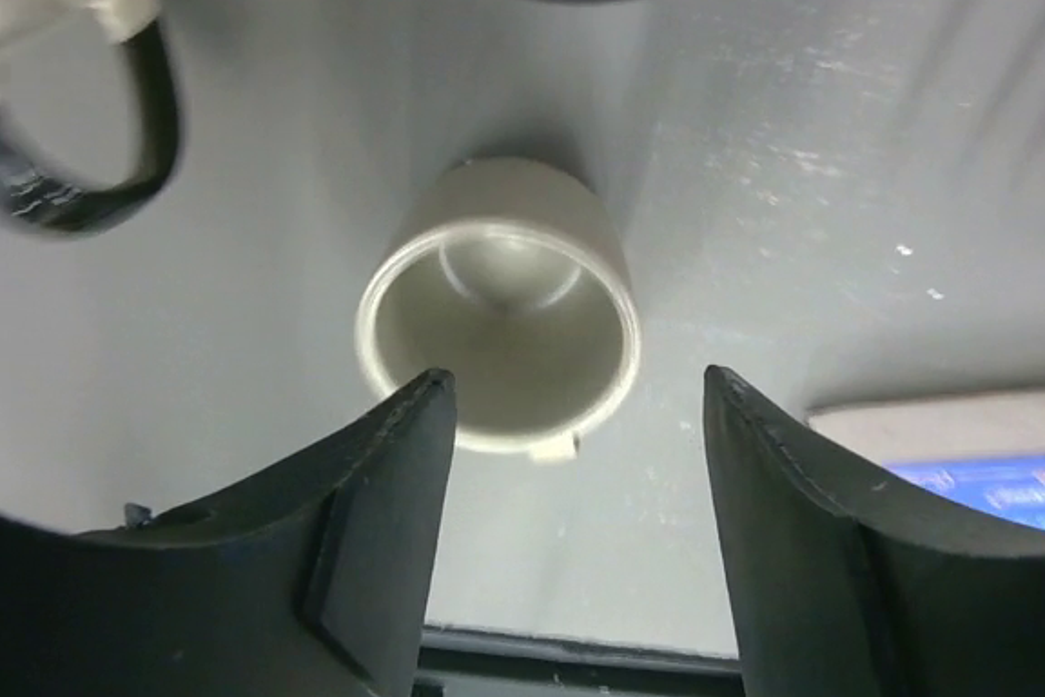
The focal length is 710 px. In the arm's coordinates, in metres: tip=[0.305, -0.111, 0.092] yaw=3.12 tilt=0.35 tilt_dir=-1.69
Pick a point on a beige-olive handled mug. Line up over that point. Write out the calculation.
Beige-olive handled mug: at (499, 287)
Where the gripper would land: (569, 238)
Offset right in the picture ≈ -0.022 m
Offset up in the picture ≈ -0.017 m
Picture right, in the arm's axes = (cos(yaw), sin(yaw)) = (cos(3.12), sin(3.12)) = (-1.000, 0.022)
Picture up, in the arm's axes = (-sin(yaw), cos(yaw)) = (-0.022, -1.000)
Move = offset right × picture right + offset up × picture up = -0.022 × (-1.000, 0.022) + (-0.017) × (-0.022, -1.000) = (0.022, 0.017) m
Goal = tip + move = (0.305, -0.111) + (0.022, 0.017) = (0.327, -0.094) m
Length of the move = √(0.022² + 0.017²) = 0.028 m
Lined up before the move (within 0.02 m)? 0.028 ≥ 0.02, so no
